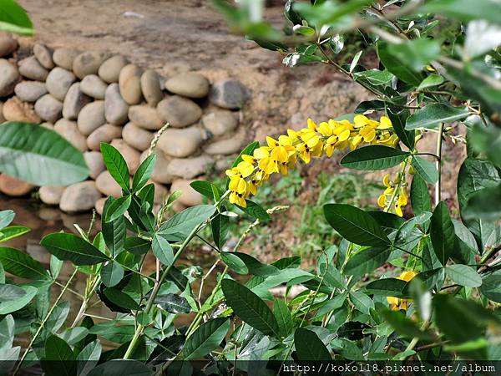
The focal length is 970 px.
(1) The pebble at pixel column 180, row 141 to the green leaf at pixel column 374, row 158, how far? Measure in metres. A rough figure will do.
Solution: 2.9 meters
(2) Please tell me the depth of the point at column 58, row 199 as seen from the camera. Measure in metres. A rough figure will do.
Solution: 3.9 meters
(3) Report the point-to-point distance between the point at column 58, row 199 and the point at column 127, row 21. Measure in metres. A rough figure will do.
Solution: 1.3 meters
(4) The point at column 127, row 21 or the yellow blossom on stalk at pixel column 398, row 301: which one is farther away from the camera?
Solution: the point at column 127, row 21
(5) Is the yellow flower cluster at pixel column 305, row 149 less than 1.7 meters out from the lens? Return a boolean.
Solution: true
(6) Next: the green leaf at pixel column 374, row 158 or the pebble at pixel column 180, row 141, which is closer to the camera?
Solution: the green leaf
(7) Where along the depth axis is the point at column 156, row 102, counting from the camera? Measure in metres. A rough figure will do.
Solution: 3.8 meters
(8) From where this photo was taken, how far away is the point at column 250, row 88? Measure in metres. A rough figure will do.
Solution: 3.9 meters
